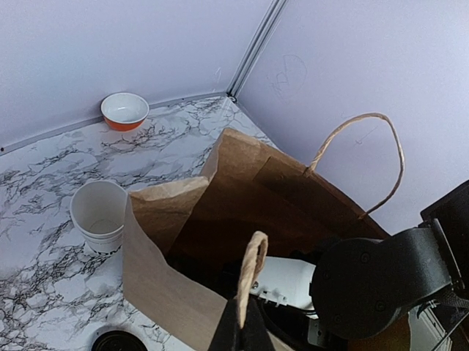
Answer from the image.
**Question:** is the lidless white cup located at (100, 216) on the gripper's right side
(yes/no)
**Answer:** No

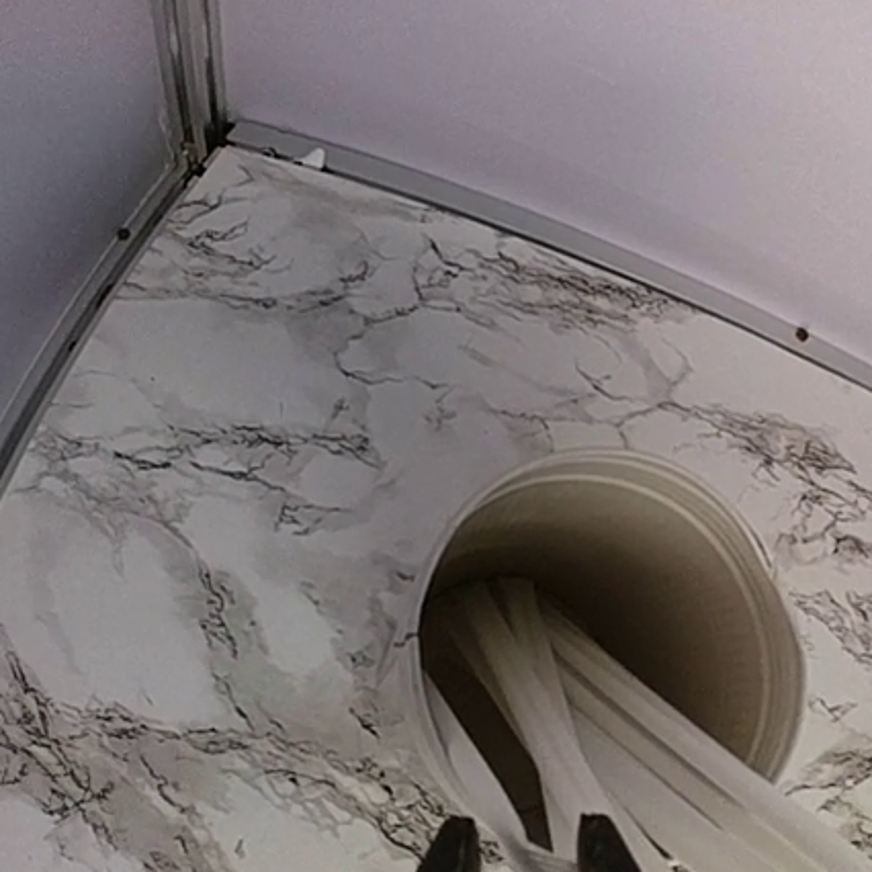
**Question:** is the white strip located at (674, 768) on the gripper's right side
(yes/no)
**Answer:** Yes

